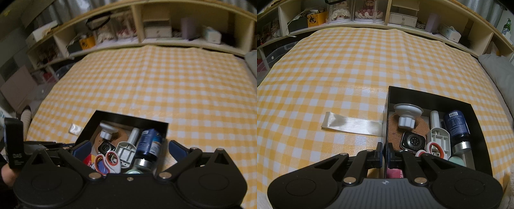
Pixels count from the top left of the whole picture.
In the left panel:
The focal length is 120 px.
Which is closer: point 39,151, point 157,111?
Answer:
point 39,151
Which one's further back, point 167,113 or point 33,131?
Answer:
point 33,131
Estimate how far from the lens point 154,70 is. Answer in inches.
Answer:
approx. 18.8 inches
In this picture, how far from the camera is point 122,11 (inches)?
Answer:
approx. 21.6 inches
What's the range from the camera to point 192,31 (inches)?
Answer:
approx. 21.2 inches
